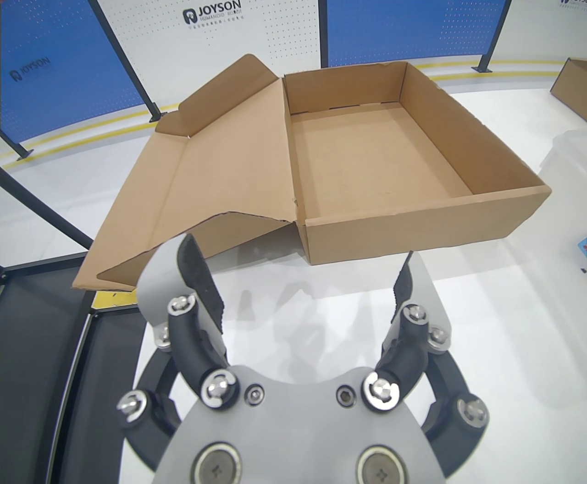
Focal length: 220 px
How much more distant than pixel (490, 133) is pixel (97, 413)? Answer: about 10 inches
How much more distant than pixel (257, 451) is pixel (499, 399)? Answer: about 4 inches
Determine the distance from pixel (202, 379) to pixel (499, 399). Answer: about 8 inches
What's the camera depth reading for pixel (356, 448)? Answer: about 2 inches
